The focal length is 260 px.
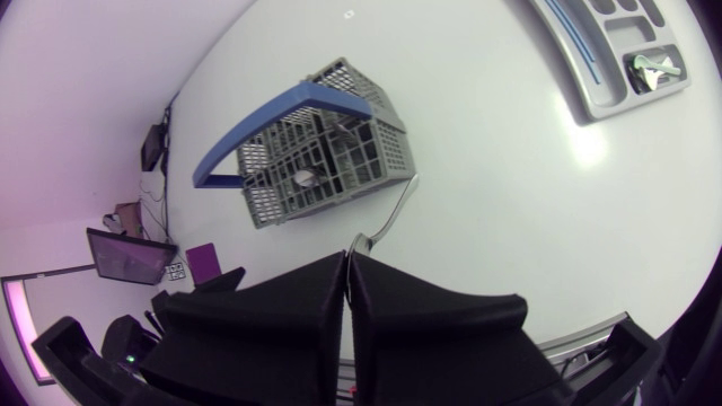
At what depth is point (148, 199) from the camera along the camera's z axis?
3.308 ft

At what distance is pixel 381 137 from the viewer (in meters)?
0.26

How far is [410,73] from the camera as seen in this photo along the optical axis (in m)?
0.34

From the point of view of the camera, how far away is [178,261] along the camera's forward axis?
0.82 meters

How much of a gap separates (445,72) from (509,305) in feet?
1.14

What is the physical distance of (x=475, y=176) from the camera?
30.8 cm

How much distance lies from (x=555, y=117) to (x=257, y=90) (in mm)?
554

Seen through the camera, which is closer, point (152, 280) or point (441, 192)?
point (441, 192)

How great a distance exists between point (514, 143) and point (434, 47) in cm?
17.7

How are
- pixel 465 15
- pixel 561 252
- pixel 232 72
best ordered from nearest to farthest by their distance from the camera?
pixel 561 252 → pixel 465 15 → pixel 232 72

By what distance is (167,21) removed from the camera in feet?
1.45

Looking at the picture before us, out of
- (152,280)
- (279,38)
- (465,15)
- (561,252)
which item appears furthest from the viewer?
(152,280)

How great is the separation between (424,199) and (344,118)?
16.2 cm

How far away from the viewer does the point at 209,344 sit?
39 millimetres

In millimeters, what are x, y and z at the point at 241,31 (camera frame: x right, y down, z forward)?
(-289, -424, 545)

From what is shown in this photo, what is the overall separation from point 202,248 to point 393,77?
70.4cm

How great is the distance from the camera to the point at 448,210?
0.33 meters

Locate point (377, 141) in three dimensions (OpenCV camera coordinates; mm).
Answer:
(27, -49, 255)

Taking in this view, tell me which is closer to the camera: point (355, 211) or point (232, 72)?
point (355, 211)

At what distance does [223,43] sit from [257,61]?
0.716 ft

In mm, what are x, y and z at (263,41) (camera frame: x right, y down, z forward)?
(-202, -346, 500)

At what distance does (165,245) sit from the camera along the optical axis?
0.76m
